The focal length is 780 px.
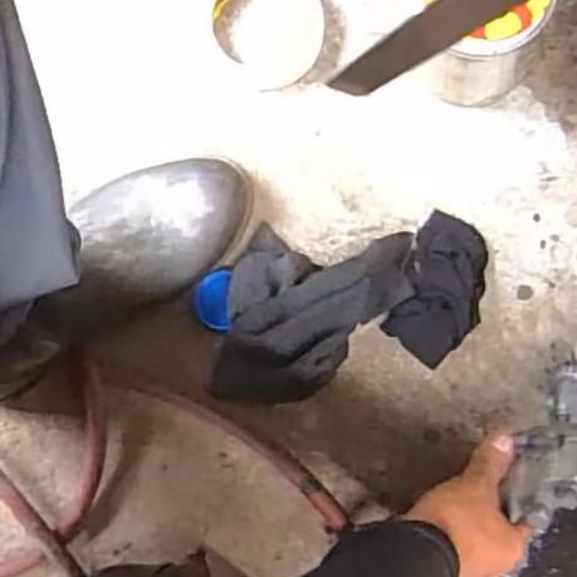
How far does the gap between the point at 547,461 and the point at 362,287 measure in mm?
178

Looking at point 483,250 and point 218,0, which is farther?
point 218,0

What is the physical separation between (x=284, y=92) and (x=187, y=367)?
0.745 ft

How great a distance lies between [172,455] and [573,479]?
0.294m

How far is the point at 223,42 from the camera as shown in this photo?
2.069 ft

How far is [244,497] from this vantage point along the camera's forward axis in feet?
1.930

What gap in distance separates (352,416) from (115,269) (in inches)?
7.93

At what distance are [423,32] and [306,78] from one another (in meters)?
0.325

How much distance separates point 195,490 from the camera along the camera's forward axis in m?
0.593

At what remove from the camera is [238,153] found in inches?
24.55

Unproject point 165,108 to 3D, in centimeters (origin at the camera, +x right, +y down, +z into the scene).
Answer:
(-9.5, -14.1, 62.9)

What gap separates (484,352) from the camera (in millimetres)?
577

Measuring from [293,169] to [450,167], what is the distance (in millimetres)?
123

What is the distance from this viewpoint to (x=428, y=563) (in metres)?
0.397

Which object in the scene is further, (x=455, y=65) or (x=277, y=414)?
(x=277, y=414)

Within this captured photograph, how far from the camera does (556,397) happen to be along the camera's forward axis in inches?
20.84

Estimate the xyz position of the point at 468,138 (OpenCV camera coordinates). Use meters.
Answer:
(0.140, -0.117, 0.598)

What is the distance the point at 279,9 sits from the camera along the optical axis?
2.058ft

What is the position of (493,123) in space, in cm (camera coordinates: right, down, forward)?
(16.0, -12.9, 59.8)

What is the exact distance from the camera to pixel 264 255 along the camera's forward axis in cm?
60.7
